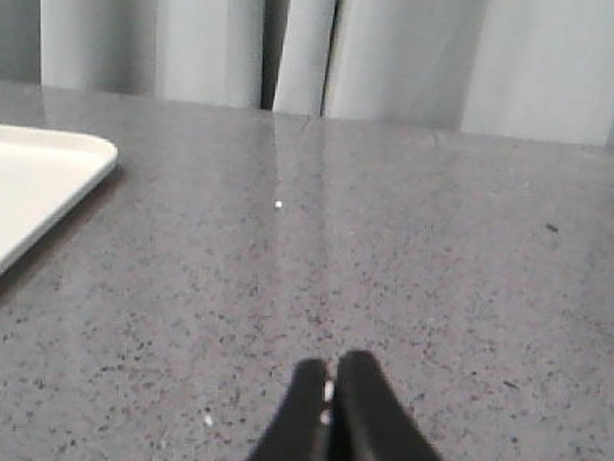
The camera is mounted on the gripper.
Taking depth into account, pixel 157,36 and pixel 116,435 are 45 centimetres apart.
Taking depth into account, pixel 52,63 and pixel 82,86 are 3 centimetres apart.
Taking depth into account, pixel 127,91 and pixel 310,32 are 17 centimetres apart.
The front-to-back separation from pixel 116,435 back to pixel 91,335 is 5 centimetres.
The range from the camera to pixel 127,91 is 67 centimetres.
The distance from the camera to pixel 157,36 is 65 centimetres.
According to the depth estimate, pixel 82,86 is 67 centimetres from the camera.
